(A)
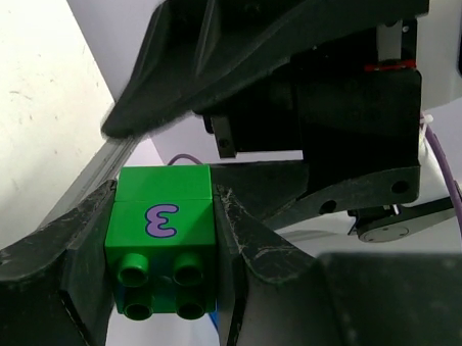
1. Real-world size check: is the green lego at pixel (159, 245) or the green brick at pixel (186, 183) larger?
the green lego
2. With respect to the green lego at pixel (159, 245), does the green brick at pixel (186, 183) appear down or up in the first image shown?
up
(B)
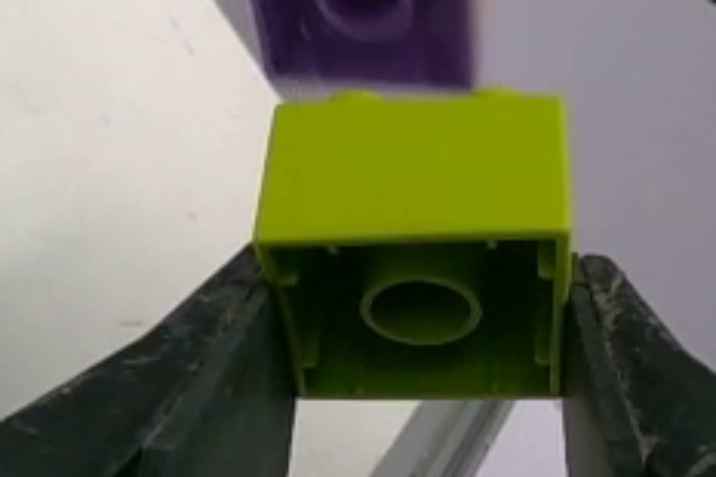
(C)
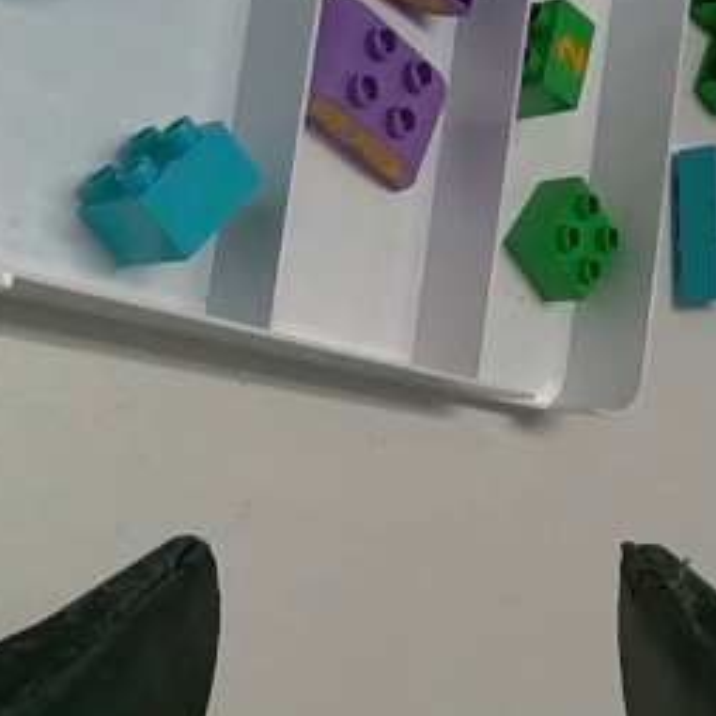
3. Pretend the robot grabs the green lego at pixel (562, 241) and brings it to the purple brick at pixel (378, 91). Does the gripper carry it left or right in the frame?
left
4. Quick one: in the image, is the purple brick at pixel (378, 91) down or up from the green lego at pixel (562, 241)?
up
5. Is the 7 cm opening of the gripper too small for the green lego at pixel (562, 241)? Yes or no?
no
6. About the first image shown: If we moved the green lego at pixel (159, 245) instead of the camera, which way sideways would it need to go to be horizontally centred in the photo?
right
